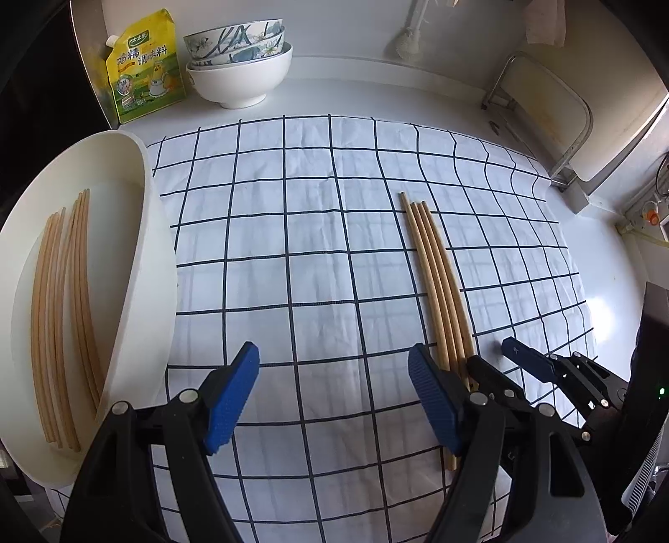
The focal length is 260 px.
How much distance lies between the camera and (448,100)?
346 millimetres

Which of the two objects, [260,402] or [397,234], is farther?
[397,234]

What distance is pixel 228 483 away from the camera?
12.0cm

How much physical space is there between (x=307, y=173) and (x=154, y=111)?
31.1 centimetres

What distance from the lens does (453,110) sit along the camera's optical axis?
33.0 cm

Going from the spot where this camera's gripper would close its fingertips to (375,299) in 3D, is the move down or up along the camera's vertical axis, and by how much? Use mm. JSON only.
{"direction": "up", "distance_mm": 21}

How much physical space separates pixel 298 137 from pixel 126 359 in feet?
0.78

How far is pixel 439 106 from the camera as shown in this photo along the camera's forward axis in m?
0.33

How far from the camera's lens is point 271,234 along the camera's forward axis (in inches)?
7.63

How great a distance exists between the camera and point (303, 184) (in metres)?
0.22

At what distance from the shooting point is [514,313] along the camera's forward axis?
7.67 inches

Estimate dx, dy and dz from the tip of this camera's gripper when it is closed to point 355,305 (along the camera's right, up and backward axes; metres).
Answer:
(0.015, 0.017, -0.050)

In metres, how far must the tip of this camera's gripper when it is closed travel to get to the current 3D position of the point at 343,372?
0.04

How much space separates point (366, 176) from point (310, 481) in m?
0.26

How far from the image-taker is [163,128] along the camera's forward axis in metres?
0.25

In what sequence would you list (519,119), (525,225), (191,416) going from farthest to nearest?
(519,119)
(525,225)
(191,416)

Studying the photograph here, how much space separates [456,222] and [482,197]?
65 mm

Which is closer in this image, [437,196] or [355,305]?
[355,305]

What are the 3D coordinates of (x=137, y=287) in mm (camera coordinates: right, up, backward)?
(-87, -3, -88)

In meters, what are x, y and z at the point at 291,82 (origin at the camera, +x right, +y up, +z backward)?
(-0.066, 0.306, -0.305)

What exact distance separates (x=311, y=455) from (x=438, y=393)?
10.4cm

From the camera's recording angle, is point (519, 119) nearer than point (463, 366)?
No

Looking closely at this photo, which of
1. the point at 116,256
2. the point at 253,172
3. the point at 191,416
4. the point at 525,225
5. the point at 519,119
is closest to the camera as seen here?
the point at 191,416

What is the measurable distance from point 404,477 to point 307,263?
174mm

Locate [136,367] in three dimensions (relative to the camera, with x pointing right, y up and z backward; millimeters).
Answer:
(-94, -42, -90)

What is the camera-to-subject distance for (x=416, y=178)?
0.24 metres

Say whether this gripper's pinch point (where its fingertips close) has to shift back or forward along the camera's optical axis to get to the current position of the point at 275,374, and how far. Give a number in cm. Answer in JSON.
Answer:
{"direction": "forward", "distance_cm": 2.5}
